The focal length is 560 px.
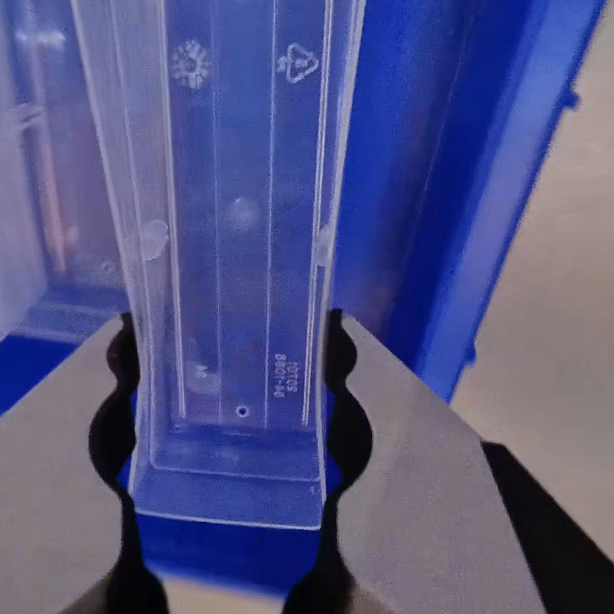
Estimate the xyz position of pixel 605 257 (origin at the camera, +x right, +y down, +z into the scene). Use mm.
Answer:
(102, -14, 219)

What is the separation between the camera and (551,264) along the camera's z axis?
0.22 meters

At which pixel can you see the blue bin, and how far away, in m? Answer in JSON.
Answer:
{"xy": [497, 116], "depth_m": 0.154}

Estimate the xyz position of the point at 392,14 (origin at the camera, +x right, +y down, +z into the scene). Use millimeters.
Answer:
(23, -86, 188)

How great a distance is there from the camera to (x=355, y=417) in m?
0.10

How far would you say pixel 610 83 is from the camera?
0.20m

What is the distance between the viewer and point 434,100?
19.8 centimetres

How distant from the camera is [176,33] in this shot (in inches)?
4.65

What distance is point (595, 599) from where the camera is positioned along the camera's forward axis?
0.229 ft

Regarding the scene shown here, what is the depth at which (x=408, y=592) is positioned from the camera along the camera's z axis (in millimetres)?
67

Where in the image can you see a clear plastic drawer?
(230, 116)

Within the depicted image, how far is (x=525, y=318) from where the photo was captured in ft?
0.76
